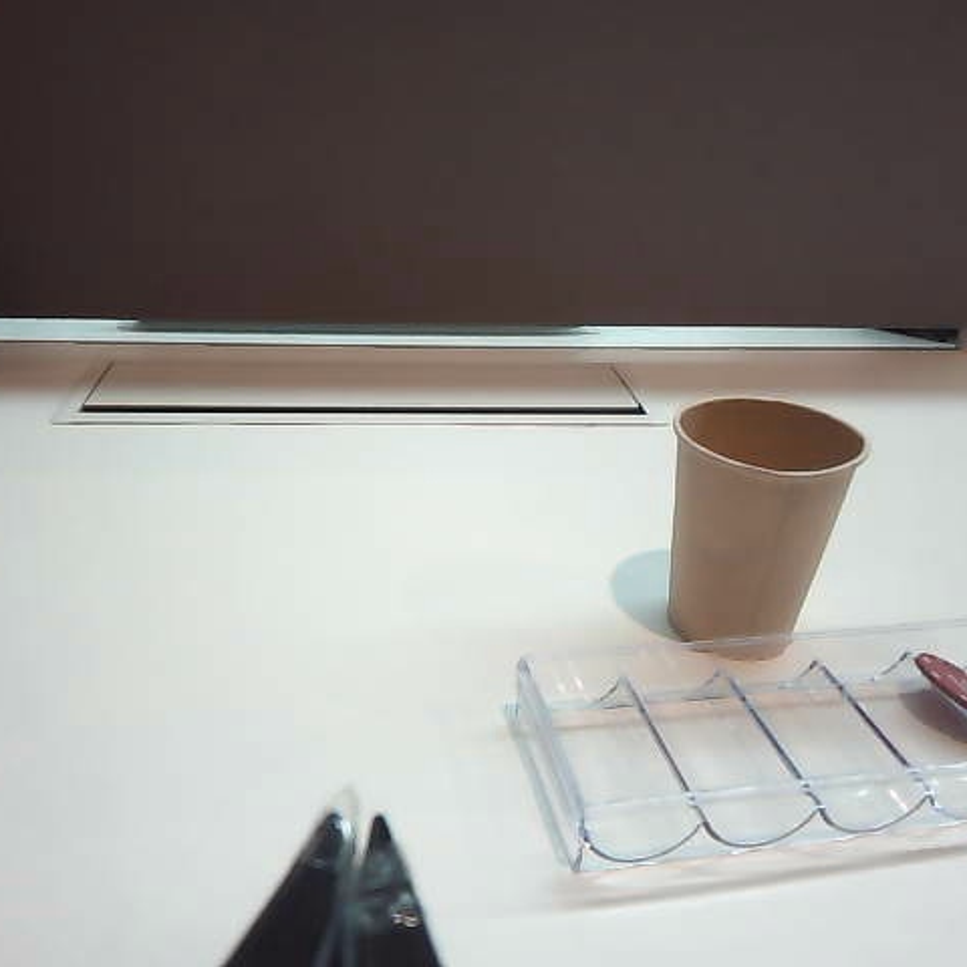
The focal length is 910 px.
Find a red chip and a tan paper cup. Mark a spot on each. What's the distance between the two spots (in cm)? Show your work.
Red chip: at (961, 687), depth ≈ 34.7 cm
Tan paper cup: at (764, 516), depth ≈ 34.2 cm
Gap across the image ≈ 10.0 cm
Depth gap = 34.7 - 34.2 = 0.5 cm
Distance = sqrt(gap across the image^2 + depth gap^2) = sqrt(10.0^2 + 0.5^2) = 10.0 cm
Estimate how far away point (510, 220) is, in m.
0.667
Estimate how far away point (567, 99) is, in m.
0.629
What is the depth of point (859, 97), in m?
0.646
